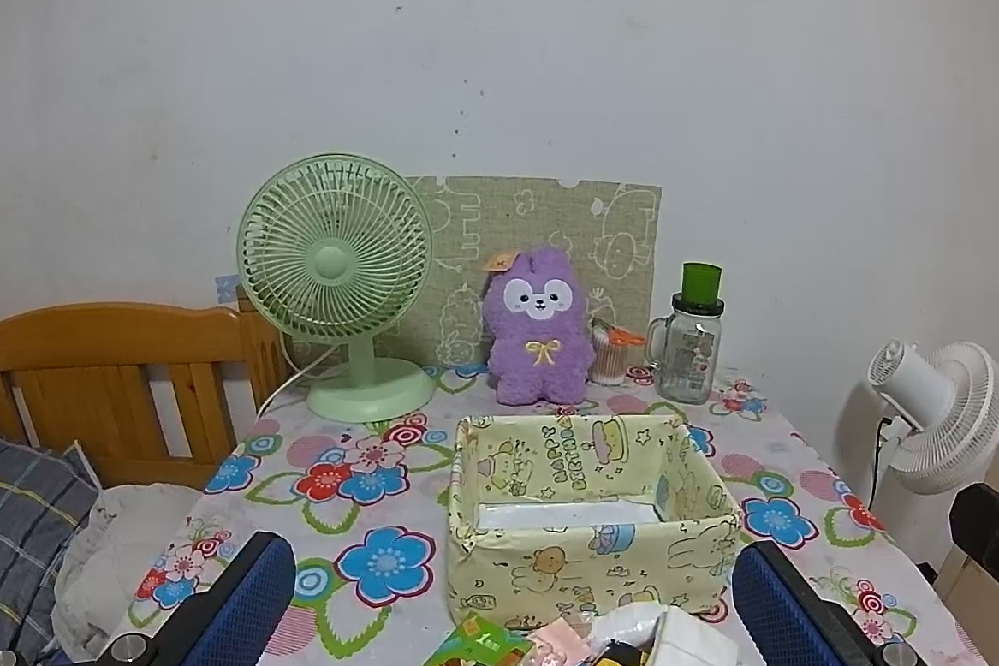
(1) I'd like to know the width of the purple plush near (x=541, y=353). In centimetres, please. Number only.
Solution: 12.3
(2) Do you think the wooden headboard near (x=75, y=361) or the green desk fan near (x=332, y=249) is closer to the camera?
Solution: green desk fan
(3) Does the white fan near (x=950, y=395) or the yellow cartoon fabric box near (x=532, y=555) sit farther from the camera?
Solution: white fan
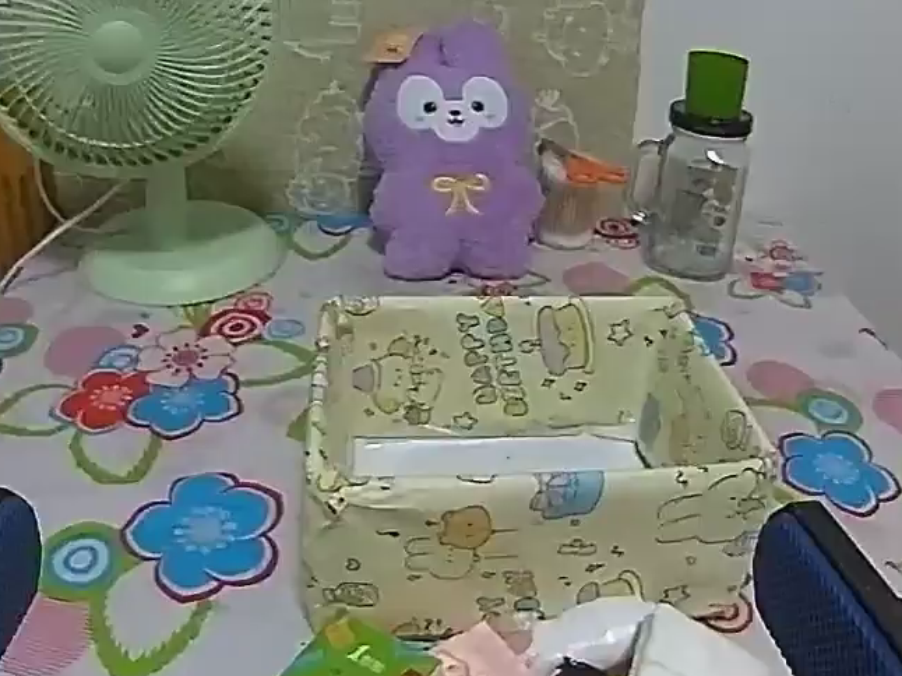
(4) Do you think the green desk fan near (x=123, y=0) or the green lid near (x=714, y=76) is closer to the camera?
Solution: green desk fan
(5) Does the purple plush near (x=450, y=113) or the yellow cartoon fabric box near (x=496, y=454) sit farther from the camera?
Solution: purple plush
